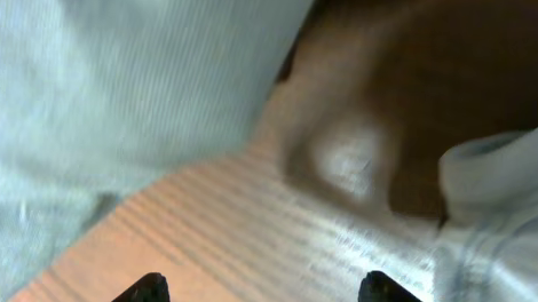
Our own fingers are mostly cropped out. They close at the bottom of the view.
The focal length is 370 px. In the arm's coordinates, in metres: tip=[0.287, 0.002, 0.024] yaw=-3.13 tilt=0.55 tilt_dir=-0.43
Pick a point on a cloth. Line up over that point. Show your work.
Cloth: at (532, 273)
Spot straight below the gripper: (316, 236)
Gap right in the picture ≈ 0.061 m
Gap up in the picture ≈ 0.004 m
Picture right, in the arm's axes = (cos(yaw), sin(yaw)) = (cos(-3.13), sin(-3.13)) = (-1.000, -0.012)
Picture up, in the arm's axes = (-sin(yaw), cos(yaw)) = (0.012, -1.000)
Move = gap right × picture right + gap up × picture up = 0.061 × (-1.000, -0.012) + 0.004 × (0.012, -1.000) = (-0.061, -0.005) m
New position = tip + move = (0.287, 0.002) + (-0.061, -0.005) = (0.226, -0.003) m
Length of the move = √((-0.061)² + (-0.005)²) = 0.061 m
Lined up before the move (within 0.02 m)? 0.061 ≥ 0.02, so no
